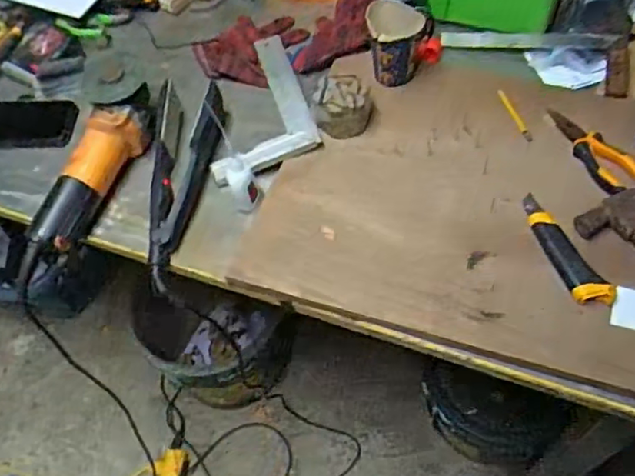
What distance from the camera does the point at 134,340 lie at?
1.48 meters

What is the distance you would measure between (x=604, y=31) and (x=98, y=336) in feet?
4.07

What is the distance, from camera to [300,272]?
2.397 feet

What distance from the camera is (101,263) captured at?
59.79 inches

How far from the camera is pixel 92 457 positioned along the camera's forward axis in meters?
1.38

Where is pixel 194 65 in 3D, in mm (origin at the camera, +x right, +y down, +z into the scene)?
(-183, -256, 946)

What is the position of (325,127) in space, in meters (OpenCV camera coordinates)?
(0.012, -0.147, 0.828)

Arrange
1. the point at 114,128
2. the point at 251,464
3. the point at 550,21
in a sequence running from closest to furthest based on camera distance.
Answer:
the point at 114,128
the point at 550,21
the point at 251,464

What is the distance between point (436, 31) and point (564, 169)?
1.073ft

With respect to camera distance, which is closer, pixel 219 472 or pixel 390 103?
pixel 390 103

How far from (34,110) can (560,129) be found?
2.469 feet

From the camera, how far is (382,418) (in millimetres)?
1367

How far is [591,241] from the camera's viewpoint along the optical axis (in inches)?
27.22

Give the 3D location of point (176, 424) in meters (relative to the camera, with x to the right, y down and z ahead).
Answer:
(-0.327, 0.435, 1.407)

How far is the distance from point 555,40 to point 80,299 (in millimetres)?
1192

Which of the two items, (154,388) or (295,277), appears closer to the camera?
(295,277)

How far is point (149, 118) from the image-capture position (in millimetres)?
866

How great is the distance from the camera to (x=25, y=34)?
983 millimetres

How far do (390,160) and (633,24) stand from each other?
1.464 feet

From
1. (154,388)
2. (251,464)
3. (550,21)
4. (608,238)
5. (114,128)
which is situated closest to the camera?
(608,238)

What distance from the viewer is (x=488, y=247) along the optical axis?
0.70 m

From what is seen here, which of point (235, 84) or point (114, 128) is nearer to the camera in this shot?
point (114, 128)

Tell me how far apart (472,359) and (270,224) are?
29.4 centimetres
